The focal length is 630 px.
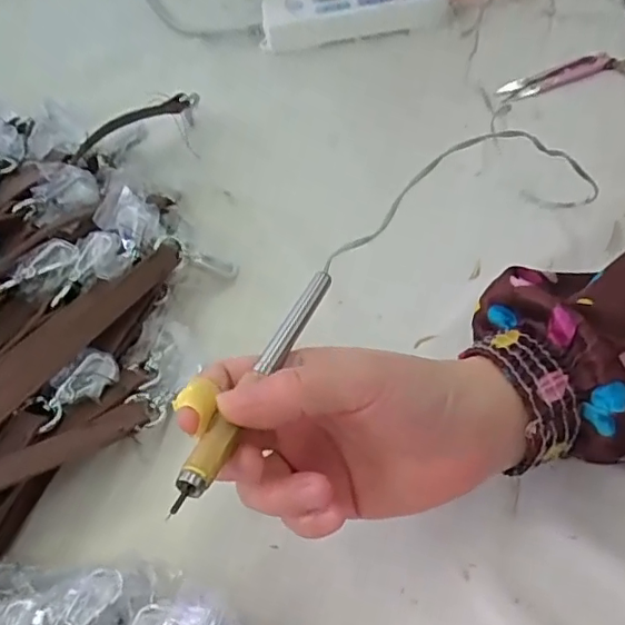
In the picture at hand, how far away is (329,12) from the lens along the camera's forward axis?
24.70 inches

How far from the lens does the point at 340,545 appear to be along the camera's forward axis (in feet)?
0.999

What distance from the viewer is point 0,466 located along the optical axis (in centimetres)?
29.8

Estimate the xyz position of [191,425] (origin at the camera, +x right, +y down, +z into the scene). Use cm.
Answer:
(-4.2, 4.0, 22.0)

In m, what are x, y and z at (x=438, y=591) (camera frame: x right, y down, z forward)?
(0.058, 0.128, 0.279)

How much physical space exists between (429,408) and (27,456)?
0.637 ft

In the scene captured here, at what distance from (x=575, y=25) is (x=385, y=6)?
0.590ft

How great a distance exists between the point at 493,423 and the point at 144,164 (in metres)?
0.365

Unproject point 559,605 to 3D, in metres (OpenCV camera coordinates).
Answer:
(0.108, 0.128, 0.262)

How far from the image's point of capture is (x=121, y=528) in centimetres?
31.7

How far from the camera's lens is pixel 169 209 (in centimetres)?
45.5

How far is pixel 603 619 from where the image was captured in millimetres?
255

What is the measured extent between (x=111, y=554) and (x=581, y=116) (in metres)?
0.448

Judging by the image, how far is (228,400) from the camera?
0.720 feet

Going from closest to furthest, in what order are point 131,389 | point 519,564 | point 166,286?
point 519,564 < point 131,389 < point 166,286

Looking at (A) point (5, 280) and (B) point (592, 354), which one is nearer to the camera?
(B) point (592, 354)

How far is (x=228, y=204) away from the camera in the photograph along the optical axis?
482 mm

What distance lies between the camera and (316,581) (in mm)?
292

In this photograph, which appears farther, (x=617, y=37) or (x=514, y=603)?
(x=617, y=37)

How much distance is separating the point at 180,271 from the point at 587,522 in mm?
283

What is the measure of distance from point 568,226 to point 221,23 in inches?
18.58

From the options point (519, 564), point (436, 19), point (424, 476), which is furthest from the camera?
point (436, 19)

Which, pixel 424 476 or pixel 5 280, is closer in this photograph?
pixel 424 476
